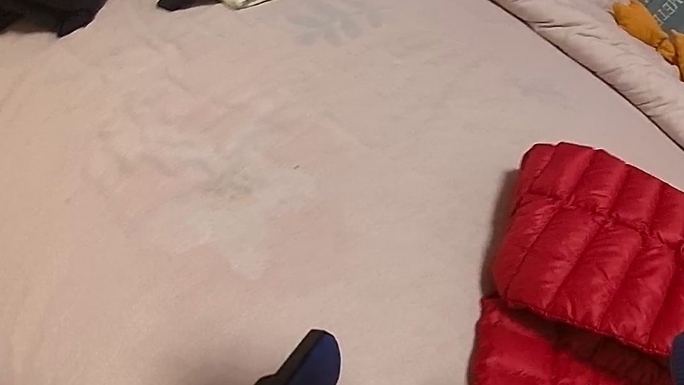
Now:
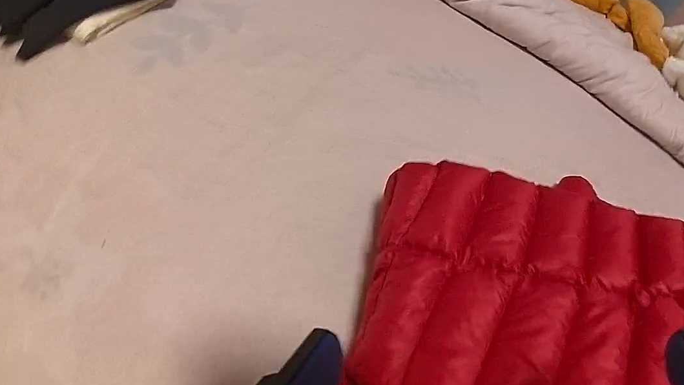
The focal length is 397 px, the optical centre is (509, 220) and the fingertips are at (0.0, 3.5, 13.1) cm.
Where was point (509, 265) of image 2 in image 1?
[600, 210]
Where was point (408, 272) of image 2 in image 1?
[531, 206]
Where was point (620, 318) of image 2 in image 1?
[667, 261]
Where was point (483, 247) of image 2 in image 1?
[584, 196]
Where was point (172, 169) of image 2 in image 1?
[352, 124]
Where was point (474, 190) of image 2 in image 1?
[582, 160]
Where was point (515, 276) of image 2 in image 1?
[603, 217]
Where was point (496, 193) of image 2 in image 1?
[597, 163]
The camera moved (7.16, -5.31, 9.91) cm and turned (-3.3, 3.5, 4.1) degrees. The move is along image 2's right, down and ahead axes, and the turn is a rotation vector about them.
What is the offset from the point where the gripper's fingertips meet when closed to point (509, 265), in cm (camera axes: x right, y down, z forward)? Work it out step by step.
Match in image 1: (600, 210)
Lens distortion: small
Corrected for the turn = (600, 210) rotated by (3.3, -3.5, -4.1) degrees = (573, 182)
Disparity in y = 182 - 265 = -83 px
Pixels from centre = 182 - 220 = -38 px
Depth = (focal length × move down - pixels from centre × move ahead) / disparity = (397 × (-5.31) - (-38) × 9.91) / (-83) = (-2108.07 - (-376.58)) / (-83) = -1731.49 / (-83) = 20.9 cm
Right of the camera = (x - centre x) × depth / focal length = (509 - 509) × 20.9 / 397 = 0.0 cm
Down from the camera = (y - centre y) × depth / focal length = (265 - 220) × 20.9 / 397 = 2.4 cm
Offset = (right, down, depth) - fingertips = (0.0, 2.4, 20.9) - (0.0, 3.5, 13.1) = (0.0, -1.1, 7.8) cm
Is that point where the fingertips would close? no
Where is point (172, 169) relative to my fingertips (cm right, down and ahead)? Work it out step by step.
Match in image 1: (352, 124)
Lens distortion: too large to triangulate
Depth ≈ 19.4 cm
Right of the camera ≈ -22.9 cm
Down from the camera ≈ -3.4 cm
Offset = (right, down, depth) - fingertips = (-22.9, -3.4, 19.4) - (0.0, 3.5, 13.1) = (-22.9, -6.9, 6.3) cm
Is that point where the fingertips would close? no
